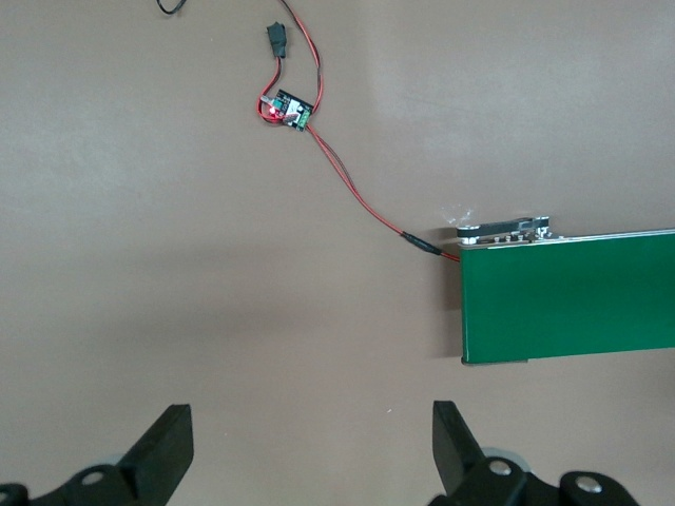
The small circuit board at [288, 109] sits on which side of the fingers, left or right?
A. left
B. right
A. left
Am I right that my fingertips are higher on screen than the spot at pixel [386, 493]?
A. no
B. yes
B. yes
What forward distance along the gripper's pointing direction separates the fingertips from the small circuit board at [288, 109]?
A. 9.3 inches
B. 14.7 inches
B. 14.7 inches
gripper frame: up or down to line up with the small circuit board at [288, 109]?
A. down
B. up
B. up
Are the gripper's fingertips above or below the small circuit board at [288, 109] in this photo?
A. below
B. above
A. below
